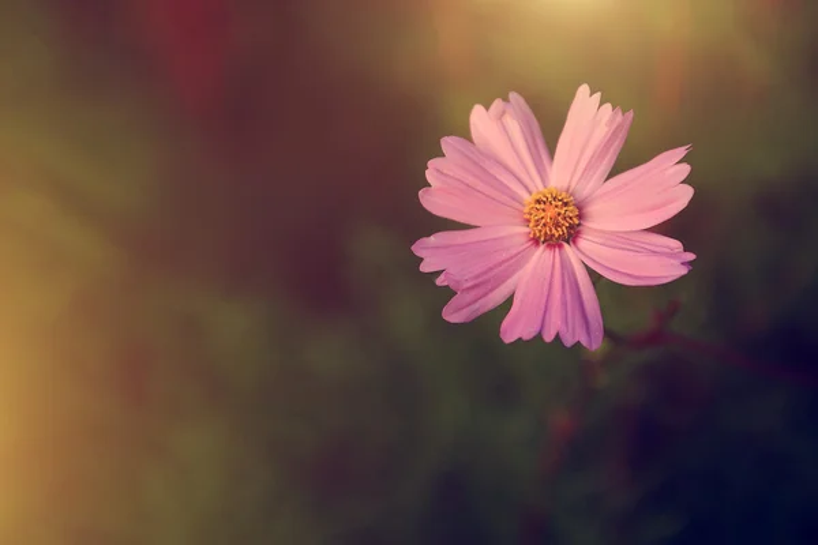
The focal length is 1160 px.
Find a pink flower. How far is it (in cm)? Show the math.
Position in the image: (548, 218)
Opposite edges: (415, 243), (690, 196)
Size in the image = √((690 - 415)² + (243 - 196)²) = 279 px
Physical size ≈ 7.2 cm
Depth = focal length × physical size / size in the image = 1160 × 7.2 / 279 = 29.9 cm
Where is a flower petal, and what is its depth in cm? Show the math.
Position in the image: (633, 256)
Opposite edges: (571, 244), (689, 266)
Size in the image = √((689 - 571)² + (266 - 244)²) = 120 px
Physical size ≈ 2.9 cm
Depth = focal length × physical size / size in the image = 1160 × 2.9 / 120 = 28.0 cm
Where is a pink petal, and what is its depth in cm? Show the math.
Position in the image: (468, 247)
Opposite edges: (419, 256), (528, 235)
Size in the image = √((528 - 419)² + (256 - 235)²) = 111 px
Physical size ≈ 2.8 cm
Depth = focal length × physical size / size in the image = 1160 × 2.8 / 111 = 29.3 cm
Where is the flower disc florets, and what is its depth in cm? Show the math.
Position in the image: (551, 215)
Opposite edges: (535, 194), (569, 240)
Size in the image = √((569 - 535)² + (240 - 194)²) = 57 px
Physical size ≈ 1.5 cm
Depth = focal length × physical size / size in the image = 1160 × 1.5 / 57 = 30.5 cm
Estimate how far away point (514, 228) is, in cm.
30.7
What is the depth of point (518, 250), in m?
0.30
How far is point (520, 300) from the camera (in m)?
0.29
